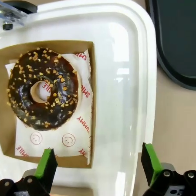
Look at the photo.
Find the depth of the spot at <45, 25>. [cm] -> I'd estimate 17.1 cm.
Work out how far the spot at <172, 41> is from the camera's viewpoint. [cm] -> Its depth is about 17.4 cm.
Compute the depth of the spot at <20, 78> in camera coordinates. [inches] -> That's 6.2 in.
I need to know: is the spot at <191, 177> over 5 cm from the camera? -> Yes.
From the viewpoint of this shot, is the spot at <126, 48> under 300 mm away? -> Yes.
